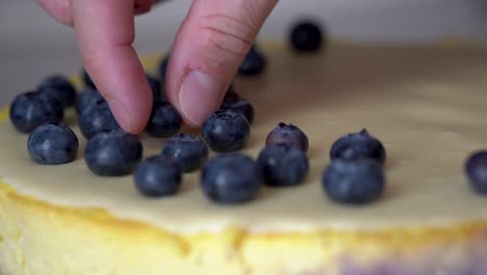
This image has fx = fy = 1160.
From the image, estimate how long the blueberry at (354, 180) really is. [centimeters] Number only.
1.6
